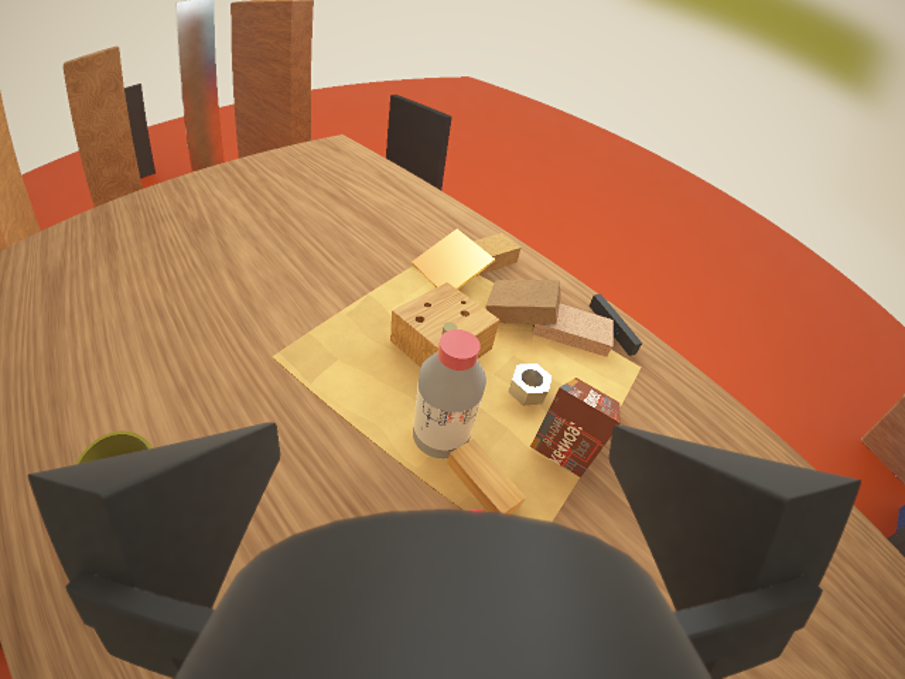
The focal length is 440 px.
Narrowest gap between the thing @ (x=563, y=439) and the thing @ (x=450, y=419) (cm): 5.9
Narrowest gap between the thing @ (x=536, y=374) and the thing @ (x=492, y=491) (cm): 8.0
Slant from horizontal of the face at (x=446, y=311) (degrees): 0
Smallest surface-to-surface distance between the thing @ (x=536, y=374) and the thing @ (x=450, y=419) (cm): 6.3
